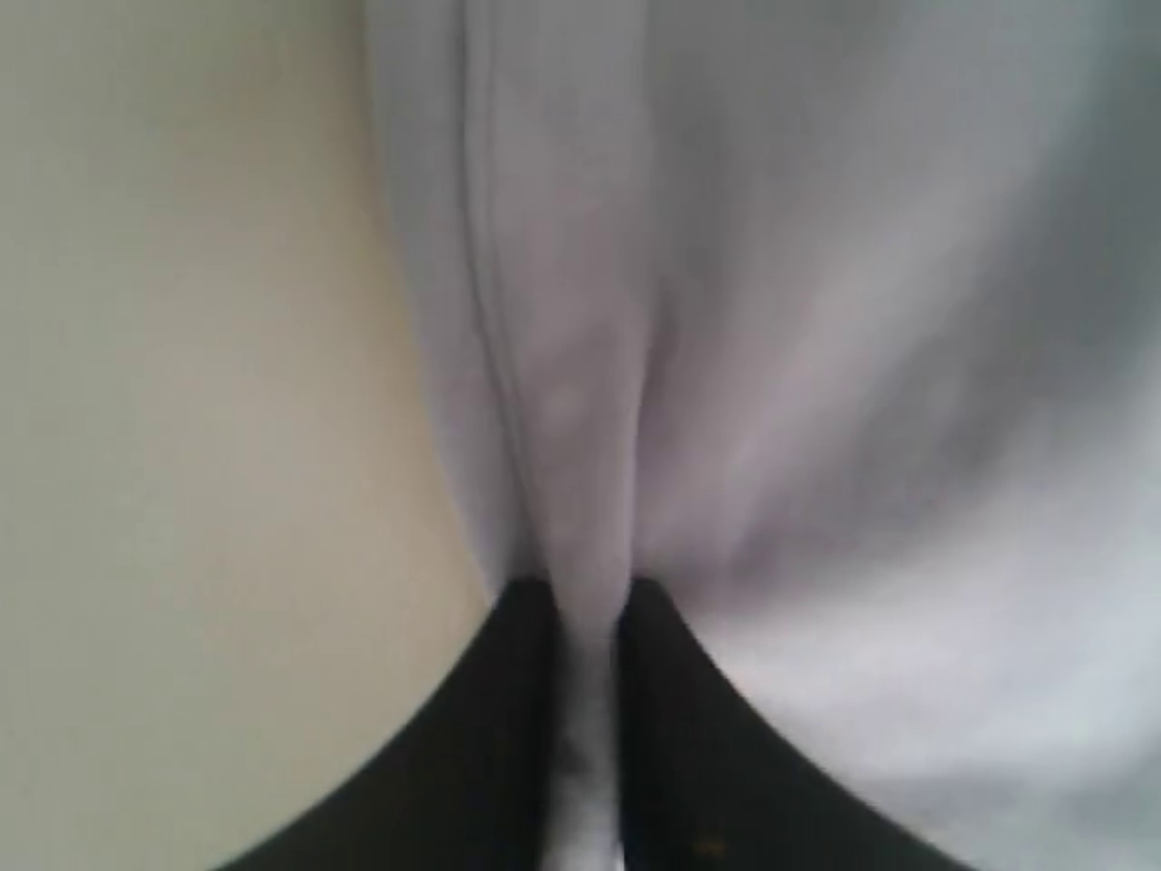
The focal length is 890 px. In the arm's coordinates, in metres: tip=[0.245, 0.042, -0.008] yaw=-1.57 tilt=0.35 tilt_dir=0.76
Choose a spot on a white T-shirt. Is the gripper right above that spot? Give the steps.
White T-shirt: at (581, 472)
Spot straight below the gripper: (589, 652)
Offset right in the picture ≈ -0.002 m
Offset up in the picture ≈ 0.025 m
Picture right, in the arm's axes = (cos(yaw), sin(yaw)) = (cos(-1.57), sin(-1.57)) = (0.001, -1.000)
Picture up, in the arm's axes = (-sin(yaw), cos(yaw)) = (1.000, 0.001)
Move = offset right * picture right + offset up * picture up = -0.002 * (0.001, -1.000) + 0.025 * (1.000, 0.001) = (0.025, 0.002) m
New position = tip + move = (0.245, 0.042) + (0.025, 0.002) = (0.270, 0.044) m
Length of the move = sqrt(0.025^2 + 0.002^2) = 0.025 m
Lined up (within 0.02 m)? 0.025 >= 0.02, so no
